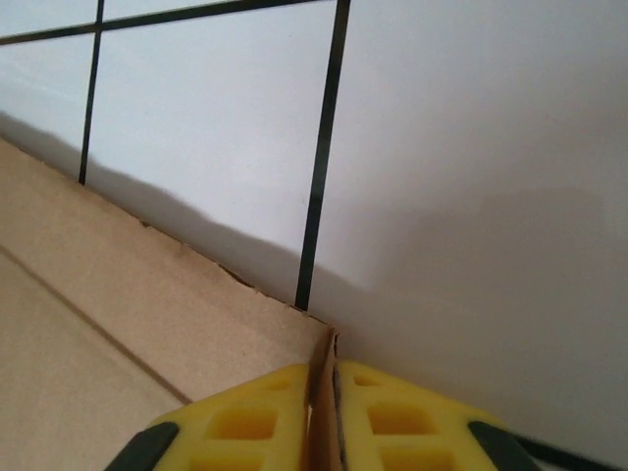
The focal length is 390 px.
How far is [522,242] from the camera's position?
8.0cm

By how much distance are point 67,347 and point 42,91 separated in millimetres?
104

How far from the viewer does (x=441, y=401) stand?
0.069 m

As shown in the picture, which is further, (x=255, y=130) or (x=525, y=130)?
(x=255, y=130)

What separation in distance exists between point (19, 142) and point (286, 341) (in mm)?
152

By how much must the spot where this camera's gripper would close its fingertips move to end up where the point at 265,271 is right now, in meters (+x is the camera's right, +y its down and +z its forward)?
(-0.016, -0.026, 0.015)

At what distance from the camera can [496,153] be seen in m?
0.082

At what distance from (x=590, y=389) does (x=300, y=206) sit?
74 mm

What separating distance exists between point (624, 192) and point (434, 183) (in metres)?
0.035

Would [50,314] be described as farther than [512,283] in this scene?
Yes

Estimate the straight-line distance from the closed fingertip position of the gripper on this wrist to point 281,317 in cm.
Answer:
2.0

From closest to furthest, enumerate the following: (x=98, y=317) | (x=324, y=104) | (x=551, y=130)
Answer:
1. (x=551, y=130)
2. (x=324, y=104)
3. (x=98, y=317)

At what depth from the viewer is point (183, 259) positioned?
12.0 centimetres

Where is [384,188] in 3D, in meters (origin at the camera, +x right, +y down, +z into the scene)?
(0.017, -0.012, 0.093)

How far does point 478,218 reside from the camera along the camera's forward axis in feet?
0.275

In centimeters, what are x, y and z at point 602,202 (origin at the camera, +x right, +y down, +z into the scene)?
(5.6, -0.7, 7.4)

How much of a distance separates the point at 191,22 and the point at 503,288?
0.119m

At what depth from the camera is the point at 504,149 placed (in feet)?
0.268

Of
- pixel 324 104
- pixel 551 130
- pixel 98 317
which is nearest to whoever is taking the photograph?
pixel 551 130

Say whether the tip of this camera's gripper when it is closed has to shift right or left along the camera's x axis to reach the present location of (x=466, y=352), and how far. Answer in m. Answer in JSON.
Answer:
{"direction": "right", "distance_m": 0.031}

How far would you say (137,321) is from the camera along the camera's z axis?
129mm

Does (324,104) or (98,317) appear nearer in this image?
(324,104)

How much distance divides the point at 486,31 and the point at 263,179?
0.064m

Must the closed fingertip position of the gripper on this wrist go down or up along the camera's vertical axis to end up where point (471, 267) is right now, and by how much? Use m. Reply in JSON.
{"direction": "up", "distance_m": 0.028}

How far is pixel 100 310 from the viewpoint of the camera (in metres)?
0.139

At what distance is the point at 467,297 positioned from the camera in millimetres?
85

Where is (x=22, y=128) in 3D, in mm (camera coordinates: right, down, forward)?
(-125, -48, 165)
